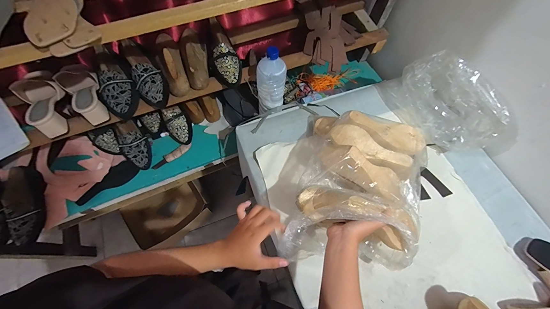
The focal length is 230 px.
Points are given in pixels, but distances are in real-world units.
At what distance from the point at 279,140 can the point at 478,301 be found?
597mm

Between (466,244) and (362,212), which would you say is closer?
(362,212)

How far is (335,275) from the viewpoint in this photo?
0.377m

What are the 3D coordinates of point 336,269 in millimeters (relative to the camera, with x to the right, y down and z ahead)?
(101, 189, 382)

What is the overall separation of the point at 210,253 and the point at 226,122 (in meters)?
0.557

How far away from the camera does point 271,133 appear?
0.696 metres

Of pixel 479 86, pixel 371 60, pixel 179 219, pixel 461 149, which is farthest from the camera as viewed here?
pixel 179 219

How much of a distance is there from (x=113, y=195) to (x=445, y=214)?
984 mm

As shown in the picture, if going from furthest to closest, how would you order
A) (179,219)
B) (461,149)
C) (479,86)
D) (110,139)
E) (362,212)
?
(179,219) → (110,139) → (461,149) → (479,86) → (362,212)

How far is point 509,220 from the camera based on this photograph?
624mm

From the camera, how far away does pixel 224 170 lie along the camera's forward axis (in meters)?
1.439

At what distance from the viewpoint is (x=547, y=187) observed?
634 millimetres

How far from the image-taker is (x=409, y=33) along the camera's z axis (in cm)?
82.7

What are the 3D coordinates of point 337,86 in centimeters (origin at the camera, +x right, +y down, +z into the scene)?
(25.4, -27.7, 94.3)

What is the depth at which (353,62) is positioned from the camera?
104.3 cm

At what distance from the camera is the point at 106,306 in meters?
0.225

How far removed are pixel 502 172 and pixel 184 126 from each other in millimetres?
997

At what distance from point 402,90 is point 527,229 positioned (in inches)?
18.99

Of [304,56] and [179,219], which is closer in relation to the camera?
[304,56]

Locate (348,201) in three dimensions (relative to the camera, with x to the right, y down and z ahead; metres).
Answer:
(0.135, 0.087, 0.429)

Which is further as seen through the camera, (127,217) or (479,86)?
(127,217)

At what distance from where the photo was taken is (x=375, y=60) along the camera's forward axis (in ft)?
3.250

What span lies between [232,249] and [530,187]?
83.7cm
